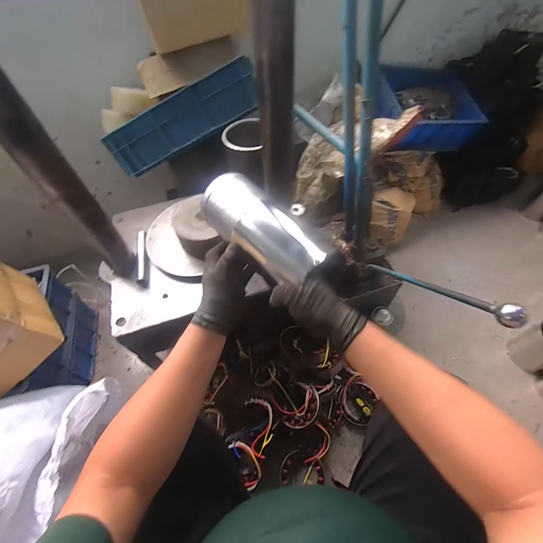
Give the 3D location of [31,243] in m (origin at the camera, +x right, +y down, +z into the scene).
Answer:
(-0.961, -0.113, 1.135)

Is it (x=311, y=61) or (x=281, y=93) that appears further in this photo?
(x=311, y=61)

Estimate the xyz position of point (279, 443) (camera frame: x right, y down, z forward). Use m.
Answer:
(0.031, 0.629, 1.035)

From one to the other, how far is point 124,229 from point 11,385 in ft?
1.480

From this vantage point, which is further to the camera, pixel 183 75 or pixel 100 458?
pixel 183 75

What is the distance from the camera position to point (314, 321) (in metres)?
0.374

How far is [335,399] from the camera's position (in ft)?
2.728

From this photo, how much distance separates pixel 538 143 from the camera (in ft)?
4.579

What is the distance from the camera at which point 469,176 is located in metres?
1.245

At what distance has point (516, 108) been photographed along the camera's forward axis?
1061mm

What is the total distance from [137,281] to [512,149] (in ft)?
5.281

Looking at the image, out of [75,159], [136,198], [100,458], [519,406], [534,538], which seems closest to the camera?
[534,538]

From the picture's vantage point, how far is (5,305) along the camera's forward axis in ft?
2.017

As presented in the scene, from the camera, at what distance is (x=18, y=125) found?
40.0 cm

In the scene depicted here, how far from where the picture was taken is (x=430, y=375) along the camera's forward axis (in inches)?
12.57

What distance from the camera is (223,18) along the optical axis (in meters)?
0.730

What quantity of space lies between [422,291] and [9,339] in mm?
1243

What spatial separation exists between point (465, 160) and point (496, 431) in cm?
128.9

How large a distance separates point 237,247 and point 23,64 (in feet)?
1.223

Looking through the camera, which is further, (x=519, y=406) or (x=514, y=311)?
(x=519, y=406)

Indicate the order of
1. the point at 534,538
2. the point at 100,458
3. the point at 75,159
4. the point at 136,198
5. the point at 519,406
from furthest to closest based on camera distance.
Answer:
the point at 136,198
the point at 75,159
the point at 519,406
the point at 100,458
the point at 534,538

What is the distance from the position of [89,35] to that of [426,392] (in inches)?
42.40

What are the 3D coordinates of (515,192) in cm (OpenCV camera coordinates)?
(110.5, -35.9, 128.4)
